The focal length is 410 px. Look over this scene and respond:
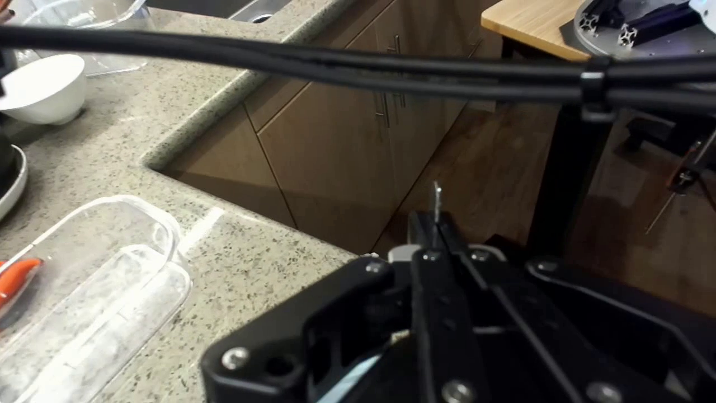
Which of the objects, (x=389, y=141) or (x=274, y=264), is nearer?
(x=274, y=264)

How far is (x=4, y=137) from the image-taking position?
45.8 cm

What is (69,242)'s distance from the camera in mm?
420

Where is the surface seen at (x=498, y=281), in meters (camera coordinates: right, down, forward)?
(0.037, 0.021, 0.109)

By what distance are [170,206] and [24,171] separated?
18.4 centimetres

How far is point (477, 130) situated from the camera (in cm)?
169.8

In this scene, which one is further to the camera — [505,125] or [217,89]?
[505,125]

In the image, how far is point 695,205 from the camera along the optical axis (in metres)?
1.321

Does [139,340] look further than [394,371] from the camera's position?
Yes

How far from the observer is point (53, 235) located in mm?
394

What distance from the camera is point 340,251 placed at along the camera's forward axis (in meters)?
0.365

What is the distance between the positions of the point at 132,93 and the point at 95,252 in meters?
0.302

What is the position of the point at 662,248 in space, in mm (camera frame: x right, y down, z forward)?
(912, 141, 1243)

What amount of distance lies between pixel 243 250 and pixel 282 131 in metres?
0.394

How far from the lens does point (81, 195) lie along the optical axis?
0.467m

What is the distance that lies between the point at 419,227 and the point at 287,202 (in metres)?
0.682

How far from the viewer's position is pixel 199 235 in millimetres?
400
